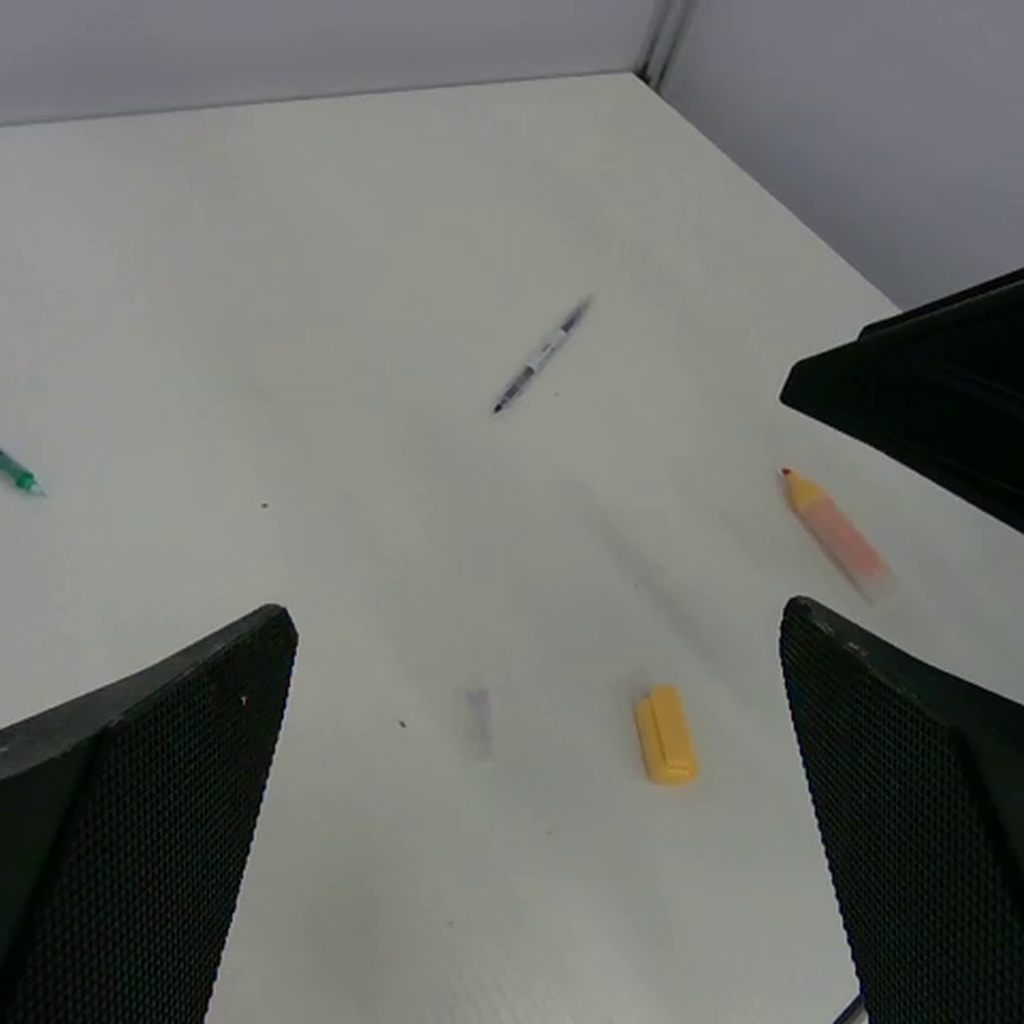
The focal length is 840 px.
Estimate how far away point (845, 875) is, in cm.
11.8
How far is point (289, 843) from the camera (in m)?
0.337
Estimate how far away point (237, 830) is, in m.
0.124
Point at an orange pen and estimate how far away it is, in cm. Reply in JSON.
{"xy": [813, 506], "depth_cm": 53.4}
